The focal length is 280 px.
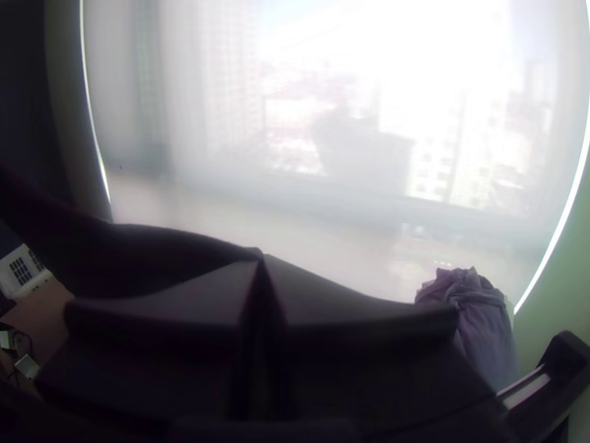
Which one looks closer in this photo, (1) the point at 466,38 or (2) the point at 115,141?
(1) the point at 466,38

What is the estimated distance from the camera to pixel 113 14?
2.378 feet

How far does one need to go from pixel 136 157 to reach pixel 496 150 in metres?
1.279

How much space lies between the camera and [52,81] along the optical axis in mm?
1061

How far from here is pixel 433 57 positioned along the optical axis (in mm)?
521

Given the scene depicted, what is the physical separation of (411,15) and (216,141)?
683 millimetres

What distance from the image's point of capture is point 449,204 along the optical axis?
2.238 ft

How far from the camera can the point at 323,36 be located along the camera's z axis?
58.6 centimetres

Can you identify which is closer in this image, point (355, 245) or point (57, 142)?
point (355, 245)

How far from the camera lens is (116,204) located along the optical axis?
1257 millimetres

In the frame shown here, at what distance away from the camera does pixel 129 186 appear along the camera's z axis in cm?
113.9

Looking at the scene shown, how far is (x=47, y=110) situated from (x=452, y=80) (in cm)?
208.9

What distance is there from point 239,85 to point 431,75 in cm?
52.5

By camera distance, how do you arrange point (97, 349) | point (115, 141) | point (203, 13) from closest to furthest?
point (97, 349) < point (203, 13) < point (115, 141)

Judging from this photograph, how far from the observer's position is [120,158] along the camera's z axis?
3.542ft

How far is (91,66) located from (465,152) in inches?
58.98

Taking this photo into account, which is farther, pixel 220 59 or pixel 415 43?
pixel 220 59

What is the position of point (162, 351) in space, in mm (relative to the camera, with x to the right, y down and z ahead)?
(-20, 21, 37)

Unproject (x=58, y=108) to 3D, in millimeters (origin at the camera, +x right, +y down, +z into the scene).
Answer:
(-1418, -644, 1146)

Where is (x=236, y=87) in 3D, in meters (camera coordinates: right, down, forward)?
(-0.164, -0.385, 0.733)

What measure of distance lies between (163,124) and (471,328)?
1.075m

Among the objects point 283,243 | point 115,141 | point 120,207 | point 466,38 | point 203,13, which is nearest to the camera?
point 466,38

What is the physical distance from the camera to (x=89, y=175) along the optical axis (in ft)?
4.183
